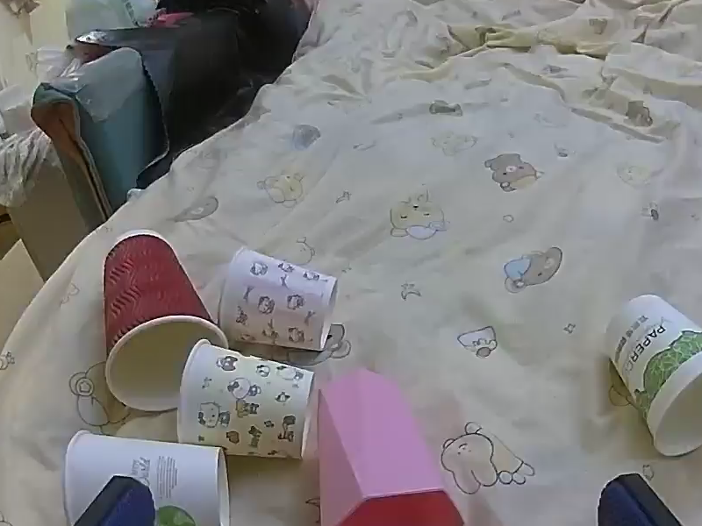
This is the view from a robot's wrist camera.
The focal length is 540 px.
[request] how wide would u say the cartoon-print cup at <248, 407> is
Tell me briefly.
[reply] About 7.2 cm, judging by the image.
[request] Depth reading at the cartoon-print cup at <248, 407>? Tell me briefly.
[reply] The cartoon-print cup at <248, 407> sits about 28.8 cm away.
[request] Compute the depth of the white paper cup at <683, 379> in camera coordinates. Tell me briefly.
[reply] It's about 24.9 cm away.
